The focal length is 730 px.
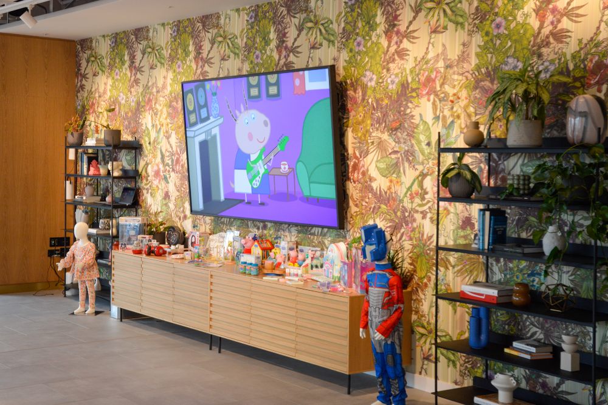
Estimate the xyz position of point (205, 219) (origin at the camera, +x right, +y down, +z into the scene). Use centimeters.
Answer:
(-92, 16, 684)

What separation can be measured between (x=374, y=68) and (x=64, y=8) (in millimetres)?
3628

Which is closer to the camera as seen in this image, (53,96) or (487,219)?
(487,219)

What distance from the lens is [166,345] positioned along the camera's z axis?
6.10m

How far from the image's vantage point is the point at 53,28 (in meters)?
7.93

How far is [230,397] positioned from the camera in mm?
4699

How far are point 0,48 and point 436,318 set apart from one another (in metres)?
6.24

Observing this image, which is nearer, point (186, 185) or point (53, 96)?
point (186, 185)

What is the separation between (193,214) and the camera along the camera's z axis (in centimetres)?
695

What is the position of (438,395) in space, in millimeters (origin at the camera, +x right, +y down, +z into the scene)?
(804, 1153, 4340)

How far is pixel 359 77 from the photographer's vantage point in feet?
17.3

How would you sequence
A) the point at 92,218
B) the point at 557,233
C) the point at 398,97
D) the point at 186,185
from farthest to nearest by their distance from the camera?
1. the point at 92,218
2. the point at 186,185
3. the point at 398,97
4. the point at 557,233

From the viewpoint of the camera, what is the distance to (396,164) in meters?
5.05

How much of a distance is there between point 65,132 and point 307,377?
497cm

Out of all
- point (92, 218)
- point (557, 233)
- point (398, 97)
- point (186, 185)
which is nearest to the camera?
point (557, 233)

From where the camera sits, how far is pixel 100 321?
277 inches

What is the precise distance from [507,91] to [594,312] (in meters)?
1.24

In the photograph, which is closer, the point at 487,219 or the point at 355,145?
the point at 487,219

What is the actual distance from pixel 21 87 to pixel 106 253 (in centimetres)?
216

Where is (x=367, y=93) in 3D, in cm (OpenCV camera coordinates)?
(46, -78, 523)

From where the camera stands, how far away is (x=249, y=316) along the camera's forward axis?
5574mm

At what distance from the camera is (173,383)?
5.00 metres

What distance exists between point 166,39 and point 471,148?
4025 millimetres
